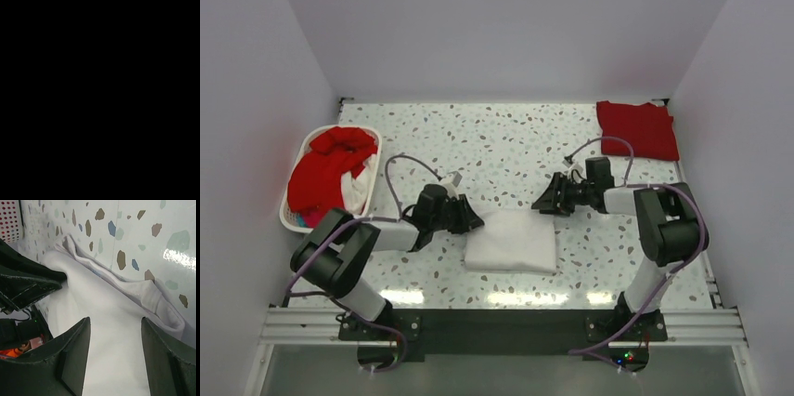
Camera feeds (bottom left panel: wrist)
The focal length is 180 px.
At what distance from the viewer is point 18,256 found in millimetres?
301

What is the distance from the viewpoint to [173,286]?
0.130m

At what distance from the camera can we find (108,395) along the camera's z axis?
0.211m

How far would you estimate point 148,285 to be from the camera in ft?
0.487

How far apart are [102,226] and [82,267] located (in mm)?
62

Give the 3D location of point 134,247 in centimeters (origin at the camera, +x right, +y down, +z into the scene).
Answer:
(3.2, -4.5, 15.7)

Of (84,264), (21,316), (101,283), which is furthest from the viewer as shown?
(21,316)

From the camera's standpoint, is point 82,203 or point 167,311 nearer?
point 167,311

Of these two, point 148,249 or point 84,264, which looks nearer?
point 148,249

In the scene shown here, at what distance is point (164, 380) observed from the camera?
76mm

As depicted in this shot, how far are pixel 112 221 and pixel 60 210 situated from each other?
0.139m

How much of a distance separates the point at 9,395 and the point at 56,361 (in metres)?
0.025

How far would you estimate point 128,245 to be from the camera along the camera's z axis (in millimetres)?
163

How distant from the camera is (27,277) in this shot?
272 mm

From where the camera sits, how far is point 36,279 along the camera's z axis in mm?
274

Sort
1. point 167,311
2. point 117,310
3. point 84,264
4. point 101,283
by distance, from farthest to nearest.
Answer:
point 84,264 > point 101,283 > point 117,310 > point 167,311

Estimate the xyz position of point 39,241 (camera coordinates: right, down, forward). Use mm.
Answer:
(-128, -124, 418)

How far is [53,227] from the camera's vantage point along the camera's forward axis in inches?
12.70

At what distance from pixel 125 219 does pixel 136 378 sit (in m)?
0.145

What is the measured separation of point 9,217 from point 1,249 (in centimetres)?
25.3

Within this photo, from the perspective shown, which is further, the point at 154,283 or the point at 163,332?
the point at 154,283

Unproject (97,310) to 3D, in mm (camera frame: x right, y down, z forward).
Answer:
(0, 14, 204)
